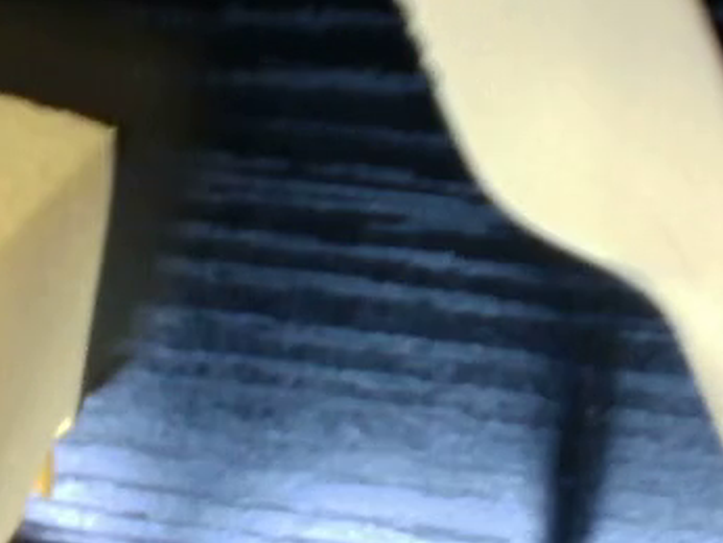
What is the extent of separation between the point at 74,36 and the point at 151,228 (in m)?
0.02

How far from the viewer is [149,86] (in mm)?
121

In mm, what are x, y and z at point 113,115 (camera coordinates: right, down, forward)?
(-24, -15, 123)

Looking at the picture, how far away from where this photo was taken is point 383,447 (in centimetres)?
13.8

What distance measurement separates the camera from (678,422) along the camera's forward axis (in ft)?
0.42

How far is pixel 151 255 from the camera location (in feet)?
0.42

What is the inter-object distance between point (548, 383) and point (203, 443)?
3.9 cm

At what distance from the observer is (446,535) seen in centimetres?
14.0

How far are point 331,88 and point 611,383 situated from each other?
1.63 inches

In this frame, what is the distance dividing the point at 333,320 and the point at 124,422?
28mm

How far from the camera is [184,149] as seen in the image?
0.12m

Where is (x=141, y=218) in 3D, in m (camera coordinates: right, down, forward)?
(-0.022, -0.005, 0.127)

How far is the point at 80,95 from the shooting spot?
123 mm

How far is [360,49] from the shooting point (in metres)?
0.12

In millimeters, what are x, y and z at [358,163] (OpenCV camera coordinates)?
(0, -10, 122)

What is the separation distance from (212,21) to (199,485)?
0.175 feet

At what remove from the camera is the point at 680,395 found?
0.13 metres
